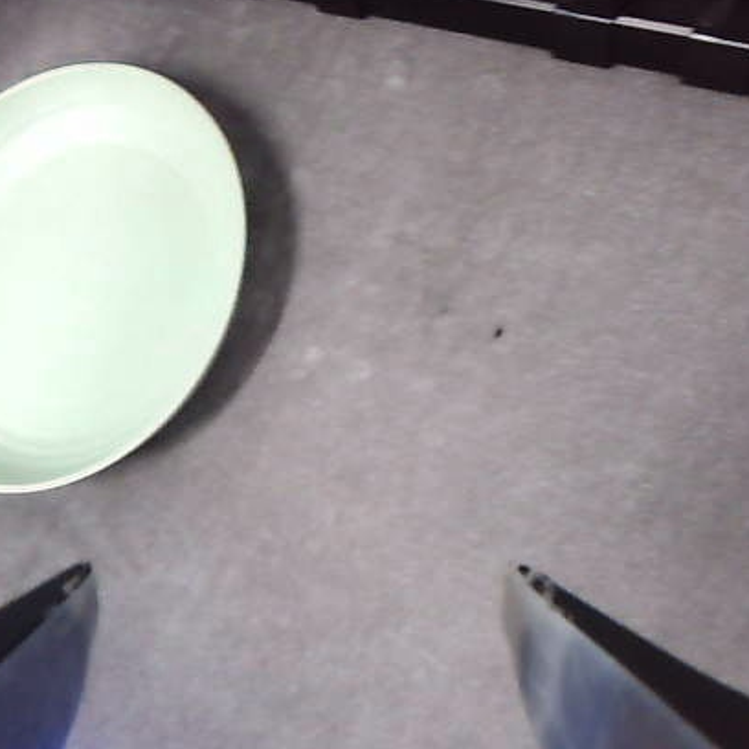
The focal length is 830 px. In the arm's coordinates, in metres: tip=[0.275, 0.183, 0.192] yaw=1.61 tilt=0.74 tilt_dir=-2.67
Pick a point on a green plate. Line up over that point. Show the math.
Green plate: at (54, 270)
Where the gripper would land: (487, 632)
Gap right in the image ~ -0.195 m
Gap up in the image ~ 0.169 m
Image right, in the arm's axes = (cos(yaw), sin(yaw)) = (cos(1.61), sin(1.61)) = (-0.039, 0.999)
Image up, in the arm's axes = (-sin(yaw), cos(yaw)) = (-0.999, -0.039)
Move = gap right * image right + gap up * image up = -0.195 * (-0.039, 0.999) + 0.169 * (-0.999, -0.039) = (-0.161, -0.201) m
Goal = tip + move = (0.275, 0.183) + (-0.161, -0.201) = (0.114, -0.018) m
Length of the move = sqrt((-0.161)**2 + (-0.201)**2) = 0.258 m
Lined up before moving (within 0.02 m)? 0.258 >= 0.02, so no
